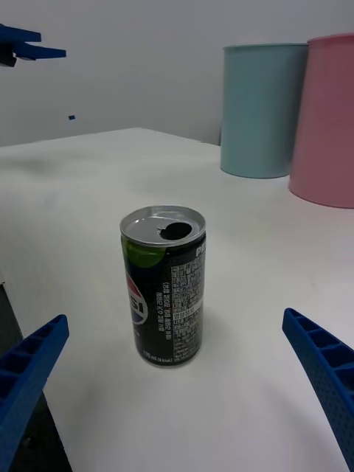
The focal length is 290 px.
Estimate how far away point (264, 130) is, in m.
0.51
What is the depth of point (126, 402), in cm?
18.4
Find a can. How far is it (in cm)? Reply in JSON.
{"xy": [164, 286], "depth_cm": 16.8}
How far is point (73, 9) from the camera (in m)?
1.25
